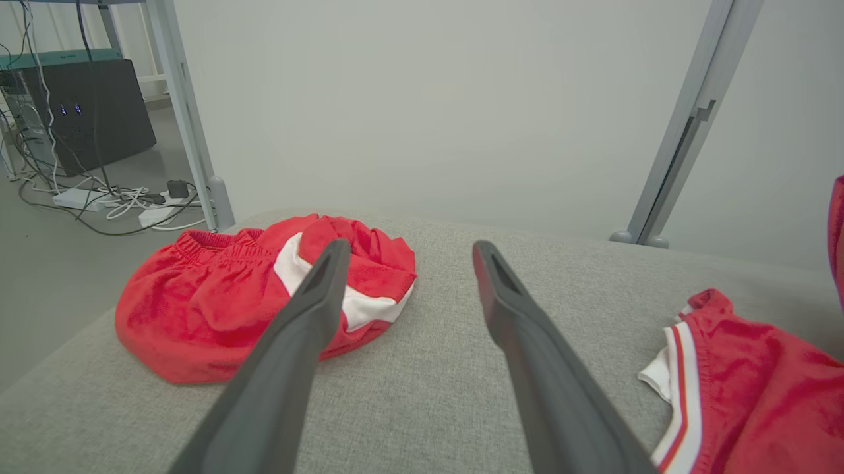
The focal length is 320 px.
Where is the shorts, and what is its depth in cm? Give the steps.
Pixel: (217, 309)
Edge pixels: (115, 318), (416, 277)
Span in pixels = √((416 − 115)² + (318 − 277)²) = 304 px
True span ≈ 21.2 cm
Distance = focal length × true span ÷ span in pixels = 320 × 21.2 ÷ 304 = 22.3 cm
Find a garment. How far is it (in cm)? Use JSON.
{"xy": [758, 381], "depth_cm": 18.0}
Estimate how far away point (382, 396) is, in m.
0.194
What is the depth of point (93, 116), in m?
1.351
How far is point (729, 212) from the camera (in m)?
0.586
